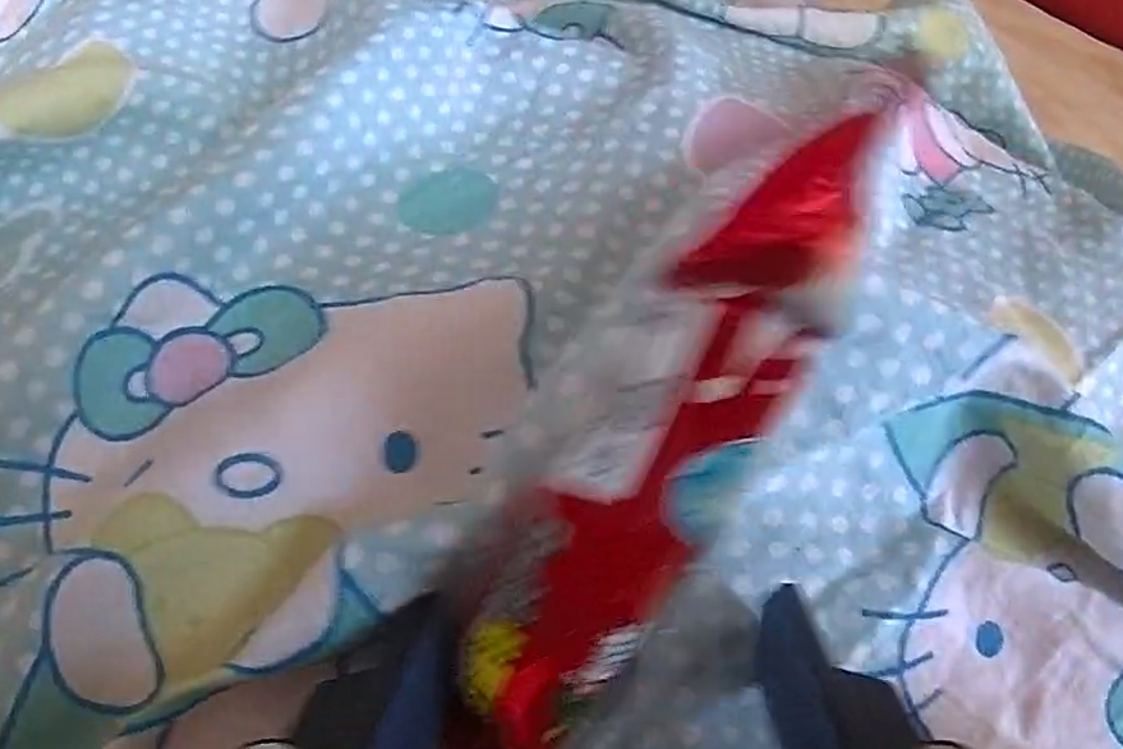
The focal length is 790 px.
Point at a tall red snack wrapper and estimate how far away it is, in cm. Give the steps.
Pixel: (621, 511)
Edges: (602, 416), (731, 497)
Size in the image = sqrt((731 - 602)^2 + (497 - 416)^2) = 152 px
True size ≈ 1.8 cm
Distance = focal length * true size / size in the image = 790 * 1.8 / 152 = 9.4 cm
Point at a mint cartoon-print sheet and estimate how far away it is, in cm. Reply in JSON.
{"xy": [54, 396], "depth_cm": 11.1}
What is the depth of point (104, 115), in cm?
14.2
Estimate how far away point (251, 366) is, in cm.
13.0
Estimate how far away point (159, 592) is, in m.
0.100
